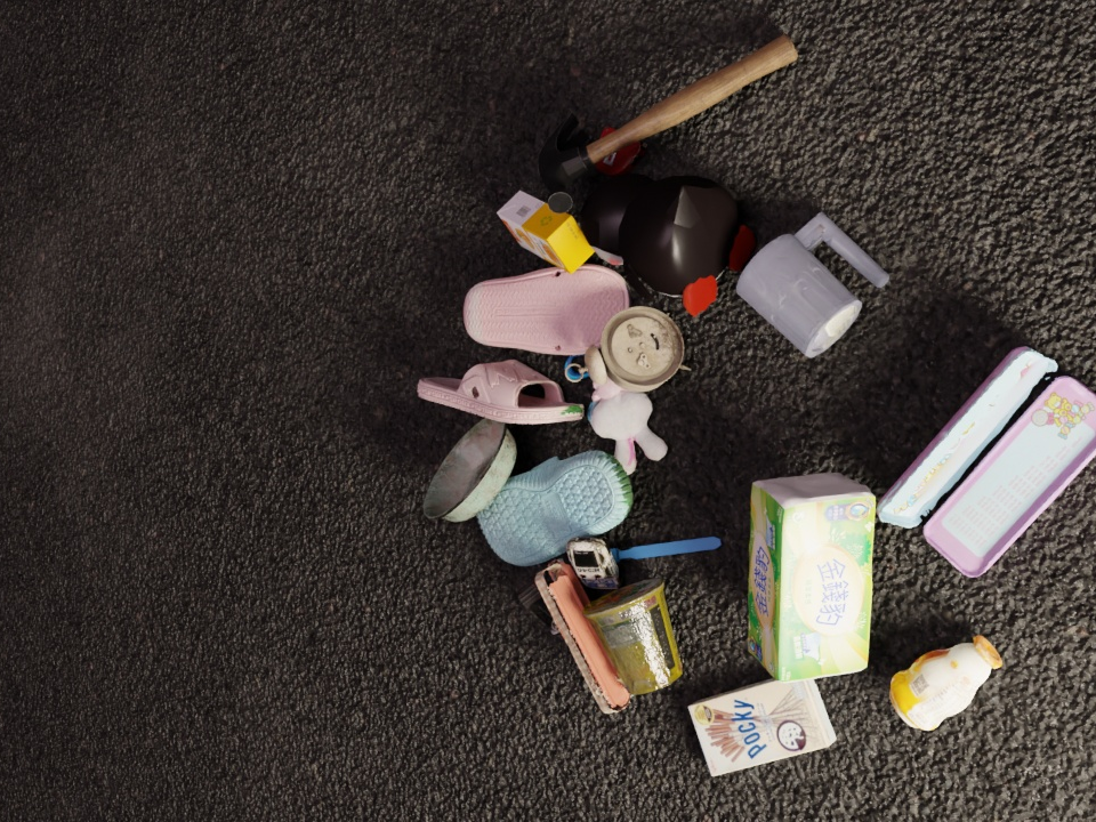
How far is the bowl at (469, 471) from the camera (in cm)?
129.1
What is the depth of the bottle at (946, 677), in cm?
102.4
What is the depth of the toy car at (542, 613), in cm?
126.1
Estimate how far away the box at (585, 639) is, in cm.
121.8
